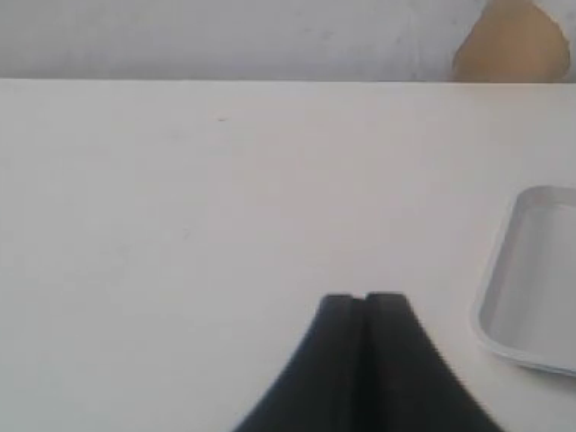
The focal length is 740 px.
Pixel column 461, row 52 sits 68.4 centimetres from the camera.
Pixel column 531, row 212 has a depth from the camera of 49.9 centimetres.
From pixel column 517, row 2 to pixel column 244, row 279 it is 37.0 centimetres.
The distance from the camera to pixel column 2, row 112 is 73.4 centimetres.
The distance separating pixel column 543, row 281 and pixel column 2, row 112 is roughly 53.4 centimetres.
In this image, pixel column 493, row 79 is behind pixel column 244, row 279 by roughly 22.5 centimetres.
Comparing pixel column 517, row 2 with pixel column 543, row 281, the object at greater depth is pixel column 517, row 2.
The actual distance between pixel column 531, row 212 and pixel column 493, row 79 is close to 23.4 centimetres.
